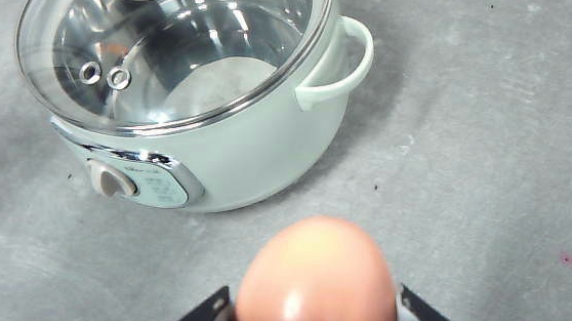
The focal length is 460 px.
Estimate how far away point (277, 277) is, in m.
0.112
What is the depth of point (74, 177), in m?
0.451
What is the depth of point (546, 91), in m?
0.426
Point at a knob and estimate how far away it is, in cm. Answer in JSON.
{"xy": [110, 182], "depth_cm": 33.6}
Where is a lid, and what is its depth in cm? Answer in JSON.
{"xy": [132, 48], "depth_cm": 43.9}
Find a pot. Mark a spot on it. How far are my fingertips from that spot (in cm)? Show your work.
Where the fingertips would meet: at (312, 298), depth ≈ 13.4 cm
Pot: at (196, 82), depth ≈ 46.3 cm
Forward = object depth - fingertip depth = 46.3 - 13.4 = 32.9 cm
Right of the fingertips ≈ -11.6 cm
Down from the fingertips ≈ -15.2 cm
Straight-line distance = √(forward² + right² + down²) = √(32.9² + (-11.6)² + (-15.2)²) = 38.1 cm
